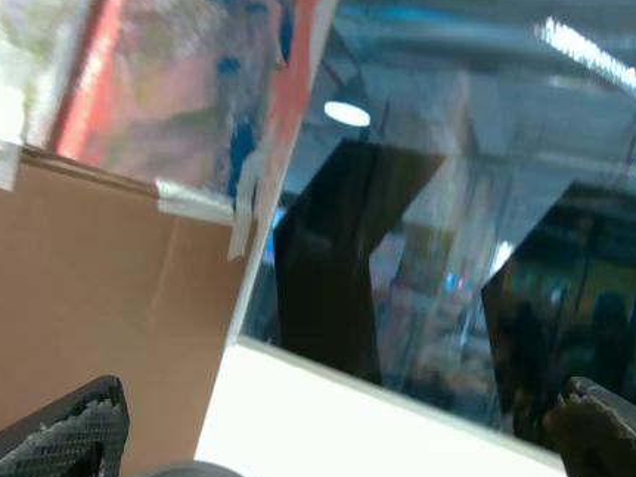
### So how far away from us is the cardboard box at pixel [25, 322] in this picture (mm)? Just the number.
541

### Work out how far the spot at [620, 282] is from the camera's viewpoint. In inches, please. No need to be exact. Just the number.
28

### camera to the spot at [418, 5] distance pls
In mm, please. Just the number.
886

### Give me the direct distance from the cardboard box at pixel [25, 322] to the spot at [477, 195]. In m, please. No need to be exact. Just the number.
0.67

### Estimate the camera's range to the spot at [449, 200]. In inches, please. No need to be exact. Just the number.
32

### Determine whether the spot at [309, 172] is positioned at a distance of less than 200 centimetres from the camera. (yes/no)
yes

